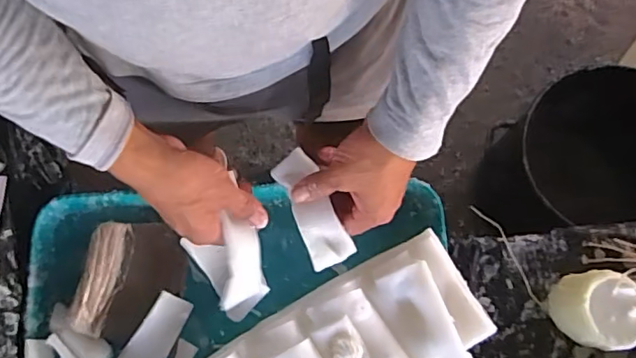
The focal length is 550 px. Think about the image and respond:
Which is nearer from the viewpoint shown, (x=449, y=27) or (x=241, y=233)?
(x=449, y=27)

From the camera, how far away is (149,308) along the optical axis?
1.862 ft

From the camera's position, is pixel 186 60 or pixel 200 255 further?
pixel 200 255

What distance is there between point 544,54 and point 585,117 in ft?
0.904

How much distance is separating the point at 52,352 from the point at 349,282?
312 mm

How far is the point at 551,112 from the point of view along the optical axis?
1208 millimetres

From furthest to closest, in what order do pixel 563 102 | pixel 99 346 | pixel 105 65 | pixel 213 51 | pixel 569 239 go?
pixel 563 102 → pixel 569 239 → pixel 99 346 → pixel 105 65 → pixel 213 51

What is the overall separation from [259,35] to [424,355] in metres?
0.343

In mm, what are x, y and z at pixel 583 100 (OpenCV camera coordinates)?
(552, -163, 1179)

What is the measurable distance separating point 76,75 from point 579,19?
132.9cm

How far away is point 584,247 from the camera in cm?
59.8

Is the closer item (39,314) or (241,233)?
(241,233)

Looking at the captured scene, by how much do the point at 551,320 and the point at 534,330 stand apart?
0.020 meters

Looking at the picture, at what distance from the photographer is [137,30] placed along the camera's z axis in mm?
308

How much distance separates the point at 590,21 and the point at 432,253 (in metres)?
1.102

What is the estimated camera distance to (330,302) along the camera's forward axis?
1.736ft

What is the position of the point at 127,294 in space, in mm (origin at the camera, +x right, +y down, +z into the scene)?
(-201, 122, 562)

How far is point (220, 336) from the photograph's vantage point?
56.5cm

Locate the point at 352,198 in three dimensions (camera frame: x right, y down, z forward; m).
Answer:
(0.030, 0.018, 0.500)

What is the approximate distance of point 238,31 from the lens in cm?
32.2

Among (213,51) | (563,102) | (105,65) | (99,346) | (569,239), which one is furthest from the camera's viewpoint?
(563,102)

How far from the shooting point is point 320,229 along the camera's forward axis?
1.671 feet

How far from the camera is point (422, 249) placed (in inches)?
21.55
